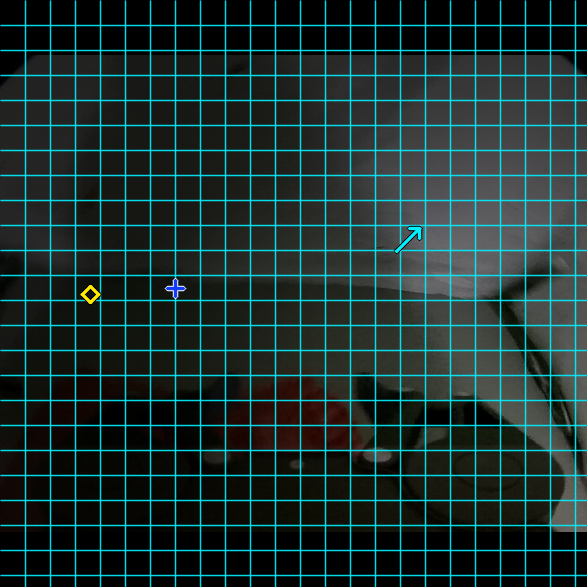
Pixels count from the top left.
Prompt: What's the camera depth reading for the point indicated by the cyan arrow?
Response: Around 12.6 in.

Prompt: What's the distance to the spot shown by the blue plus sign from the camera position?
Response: The spot shown by the blue plus sign sits about 15.0 in away.

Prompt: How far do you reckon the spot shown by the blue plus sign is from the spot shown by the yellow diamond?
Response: Around 6.9 in, point to point.

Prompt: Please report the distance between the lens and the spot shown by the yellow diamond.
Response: About 14.5 in.

